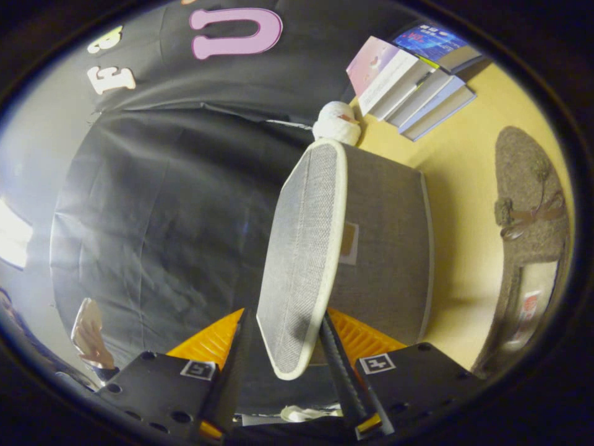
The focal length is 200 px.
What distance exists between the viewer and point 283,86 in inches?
22.88

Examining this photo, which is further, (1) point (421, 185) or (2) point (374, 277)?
(1) point (421, 185)

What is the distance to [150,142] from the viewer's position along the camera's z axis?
0.606 m

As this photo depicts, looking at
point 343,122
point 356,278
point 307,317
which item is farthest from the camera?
point 343,122

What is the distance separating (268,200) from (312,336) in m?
0.636

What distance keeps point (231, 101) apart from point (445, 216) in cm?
84.3

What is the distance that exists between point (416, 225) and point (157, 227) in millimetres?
738

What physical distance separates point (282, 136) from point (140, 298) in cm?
91.8

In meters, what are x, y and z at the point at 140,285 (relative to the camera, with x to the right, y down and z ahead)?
(-0.565, 0.254, 0.539)

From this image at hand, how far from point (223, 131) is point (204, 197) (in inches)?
12.71

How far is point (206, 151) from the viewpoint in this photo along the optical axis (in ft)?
2.221

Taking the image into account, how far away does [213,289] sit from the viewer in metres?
0.616

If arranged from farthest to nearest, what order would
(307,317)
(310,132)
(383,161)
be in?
(310,132) → (383,161) → (307,317)

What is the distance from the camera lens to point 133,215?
1.875 feet

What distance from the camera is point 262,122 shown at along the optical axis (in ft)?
2.468

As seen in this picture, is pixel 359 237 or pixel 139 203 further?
pixel 139 203

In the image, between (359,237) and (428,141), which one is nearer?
(359,237)

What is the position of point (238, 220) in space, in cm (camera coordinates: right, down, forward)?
(-20.0, -1.2, 67.5)

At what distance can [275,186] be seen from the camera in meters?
0.726

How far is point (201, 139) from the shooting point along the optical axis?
2.235 feet

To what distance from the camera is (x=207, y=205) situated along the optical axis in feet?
2.146

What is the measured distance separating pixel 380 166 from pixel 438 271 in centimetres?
16.1

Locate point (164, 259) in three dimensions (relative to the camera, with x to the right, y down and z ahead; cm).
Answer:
(-45.8, 14.0, 58.4)
